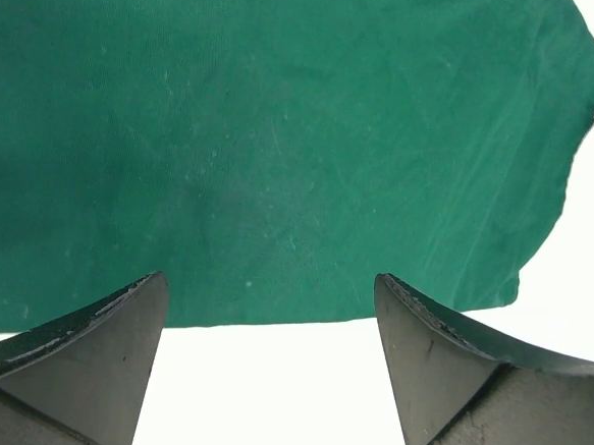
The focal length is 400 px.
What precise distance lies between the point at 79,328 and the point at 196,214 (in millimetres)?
121

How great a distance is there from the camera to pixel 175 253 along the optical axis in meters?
0.207

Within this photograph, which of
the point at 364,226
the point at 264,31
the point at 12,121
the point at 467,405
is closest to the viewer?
the point at 467,405

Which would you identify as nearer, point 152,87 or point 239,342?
point 152,87

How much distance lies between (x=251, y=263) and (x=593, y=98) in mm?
483

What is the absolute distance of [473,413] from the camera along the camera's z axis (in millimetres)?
72

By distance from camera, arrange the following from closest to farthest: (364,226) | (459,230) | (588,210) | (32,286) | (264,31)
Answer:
(32,286) < (264,31) < (364,226) < (459,230) < (588,210)

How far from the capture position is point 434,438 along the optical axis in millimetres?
90

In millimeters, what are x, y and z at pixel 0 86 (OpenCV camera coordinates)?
(-108, -50, 142)

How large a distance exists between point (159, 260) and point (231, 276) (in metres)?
0.046

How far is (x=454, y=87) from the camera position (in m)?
0.288

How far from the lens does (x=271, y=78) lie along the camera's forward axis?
210 mm

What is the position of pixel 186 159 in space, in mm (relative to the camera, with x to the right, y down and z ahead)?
(-54, -31, 195)

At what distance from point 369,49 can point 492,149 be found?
14.9cm

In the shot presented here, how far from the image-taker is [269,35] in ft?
0.660

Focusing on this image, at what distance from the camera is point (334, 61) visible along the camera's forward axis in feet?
0.759

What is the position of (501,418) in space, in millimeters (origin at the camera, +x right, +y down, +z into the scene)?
(32, 31, 63)

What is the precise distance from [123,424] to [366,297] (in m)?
0.226

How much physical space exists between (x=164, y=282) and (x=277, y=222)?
0.105 meters

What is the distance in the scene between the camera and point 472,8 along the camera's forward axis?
10.97 inches

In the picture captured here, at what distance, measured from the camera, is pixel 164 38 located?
0.171 meters

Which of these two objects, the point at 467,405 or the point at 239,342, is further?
the point at 239,342

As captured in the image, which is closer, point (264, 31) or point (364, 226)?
point (264, 31)
